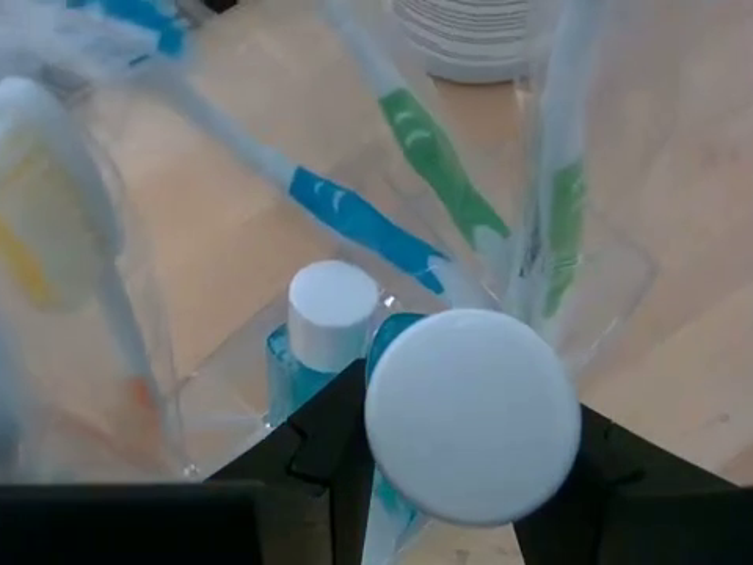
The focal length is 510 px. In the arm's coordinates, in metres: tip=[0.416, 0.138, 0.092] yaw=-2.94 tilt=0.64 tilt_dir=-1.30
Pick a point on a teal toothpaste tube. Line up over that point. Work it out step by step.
Teal toothpaste tube: at (471, 415)
Where the gripper would land: (429, 376)
Offset right in the image ≈ 0.004 m
Offset up in the image ≈ -0.009 m
Image right, in the arm's axes = (cos(yaw), sin(yaw)) = (cos(-2.94), sin(-2.94)) = (-0.980, -0.200)
Image up, in the arm's axes = (-sin(yaw), cos(yaw)) = (0.200, -0.980)
Move = offset right * image right + offset up * image up = 0.004 * (-0.980, -0.200) + (-0.009) * (0.200, -0.980) = (-0.006, 0.008) m
New position = tip + move = (0.416, 0.138) + (-0.006, 0.008) = (0.410, 0.146) m
Length of the move = sqrt((-0.006)^2 + 0.008^2) = 0.010 m
Lined up to begin with (within 0.02 m)? 0.010 < 0.02, so yes
